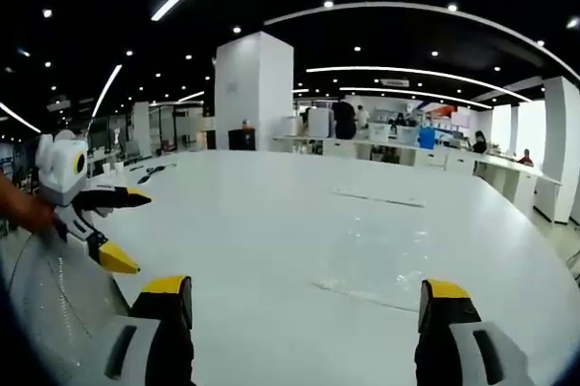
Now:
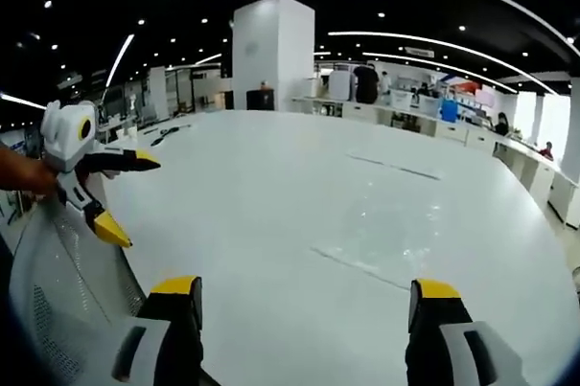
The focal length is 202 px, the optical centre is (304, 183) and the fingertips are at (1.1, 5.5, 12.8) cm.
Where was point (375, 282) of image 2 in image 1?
[373, 307]
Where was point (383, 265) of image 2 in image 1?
[378, 291]
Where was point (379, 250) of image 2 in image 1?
[371, 278]
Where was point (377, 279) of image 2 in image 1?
[374, 304]
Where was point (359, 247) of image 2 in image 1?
[351, 277]
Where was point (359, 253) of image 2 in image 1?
[352, 282]
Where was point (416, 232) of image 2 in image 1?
[407, 257]
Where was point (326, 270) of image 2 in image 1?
[325, 301]
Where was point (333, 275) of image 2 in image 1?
[332, 305]
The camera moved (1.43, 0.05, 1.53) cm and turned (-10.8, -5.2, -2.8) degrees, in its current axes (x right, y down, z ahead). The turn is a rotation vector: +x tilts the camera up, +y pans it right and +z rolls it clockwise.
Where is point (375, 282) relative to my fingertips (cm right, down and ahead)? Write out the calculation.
In image 1: (373, 307)
Lens distortion: too large to triangulate
Depth ≈ 20.9 cm
Right of the camera ≈ 8.4 cm
Down from the camera ≈ 11.8 cm
From the fingertips = (right, down, depth) − fingertips = (8.4, 11.8, 20.9) − (1.1, 5.5, 12.8) = (7.3, 6.3, 8.1) cm
Would closing now pinch that exact spot? no
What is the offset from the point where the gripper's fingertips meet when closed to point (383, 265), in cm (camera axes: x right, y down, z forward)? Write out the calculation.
In image 1: (378, 291)
Lens distortion: too large to triangulate
Depth ≈ 23.1 cm
Right of the camera ≈ 10.1 cm
Down from the camera ≈ 10.7 cm
From the fingertips = (right, down, depth) − fingertips = (10.1, 10.7, 23.1) − (1.1, 5.5, 12.8) = (9.0, 5.2, 10.3) cm
Would closing now pinch that exact spot? no
